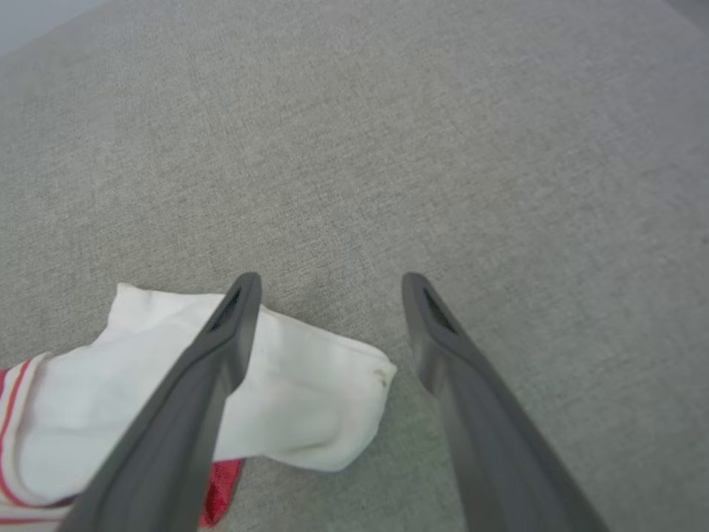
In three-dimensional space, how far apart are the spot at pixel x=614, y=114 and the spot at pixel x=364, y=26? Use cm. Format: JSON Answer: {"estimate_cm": 13.2}
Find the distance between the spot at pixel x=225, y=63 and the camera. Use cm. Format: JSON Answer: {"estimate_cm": 20.0}
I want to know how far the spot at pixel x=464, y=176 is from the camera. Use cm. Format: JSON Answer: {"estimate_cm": 15.7}
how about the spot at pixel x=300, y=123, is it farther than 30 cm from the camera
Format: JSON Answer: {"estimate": false}
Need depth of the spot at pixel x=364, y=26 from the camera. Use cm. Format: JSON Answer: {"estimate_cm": 19.9}
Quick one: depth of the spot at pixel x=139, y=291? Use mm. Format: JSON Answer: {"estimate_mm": 144}
